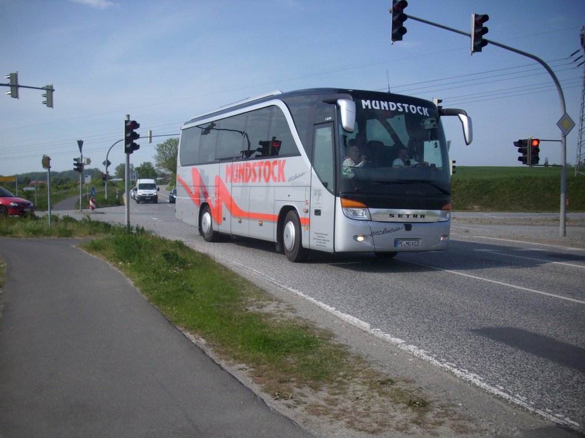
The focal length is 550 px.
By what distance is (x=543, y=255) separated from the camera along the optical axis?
14.6 meters

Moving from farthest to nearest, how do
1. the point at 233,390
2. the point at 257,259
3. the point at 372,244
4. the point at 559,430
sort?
the point at 257,259
the point at 372,244
the point at 233,390
the point at 559,430

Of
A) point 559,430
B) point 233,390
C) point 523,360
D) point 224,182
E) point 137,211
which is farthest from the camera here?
point 137,211

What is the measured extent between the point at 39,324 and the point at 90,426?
3.36m

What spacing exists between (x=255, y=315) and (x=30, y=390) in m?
2.98

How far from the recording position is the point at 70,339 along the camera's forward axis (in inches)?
237

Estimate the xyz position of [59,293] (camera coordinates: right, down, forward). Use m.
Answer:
(-3.63, 1.17, 8.57)

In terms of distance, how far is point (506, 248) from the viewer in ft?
52.5

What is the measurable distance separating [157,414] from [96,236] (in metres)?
15.1

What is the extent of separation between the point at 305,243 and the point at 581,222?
92.1 ft

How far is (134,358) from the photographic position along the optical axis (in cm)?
535

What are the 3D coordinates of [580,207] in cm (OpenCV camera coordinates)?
(2739, -106, 5247)

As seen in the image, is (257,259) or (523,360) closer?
(523,360)

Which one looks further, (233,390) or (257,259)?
(257,259)

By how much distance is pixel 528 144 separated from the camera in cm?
2244

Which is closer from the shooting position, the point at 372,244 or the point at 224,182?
the point at 372,244

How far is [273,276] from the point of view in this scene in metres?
10.4

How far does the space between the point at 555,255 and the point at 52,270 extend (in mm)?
12213

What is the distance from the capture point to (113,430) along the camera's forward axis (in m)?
3.76

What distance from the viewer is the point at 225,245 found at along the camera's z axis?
647 inches

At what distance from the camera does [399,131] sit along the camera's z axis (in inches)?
430

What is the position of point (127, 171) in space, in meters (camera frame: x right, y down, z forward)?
(-4.74, -1.37, 15.84)

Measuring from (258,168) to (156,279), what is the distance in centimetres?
525
